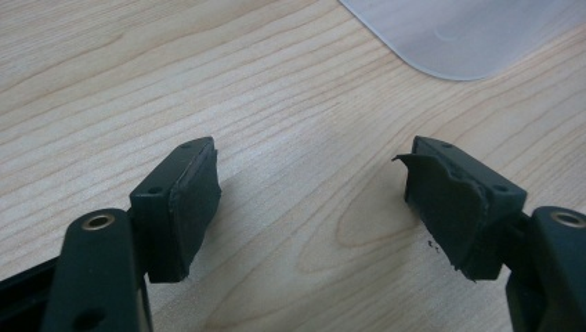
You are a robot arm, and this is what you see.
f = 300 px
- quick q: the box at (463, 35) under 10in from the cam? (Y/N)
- Y
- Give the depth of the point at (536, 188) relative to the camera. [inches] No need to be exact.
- approximately 4in
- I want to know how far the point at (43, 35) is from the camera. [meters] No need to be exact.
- approximately 0.14m
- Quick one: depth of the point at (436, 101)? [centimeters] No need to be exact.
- approximately 13cm
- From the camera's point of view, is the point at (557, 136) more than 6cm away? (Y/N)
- Y
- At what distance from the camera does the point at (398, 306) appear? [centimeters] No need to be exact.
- approximately 10cm
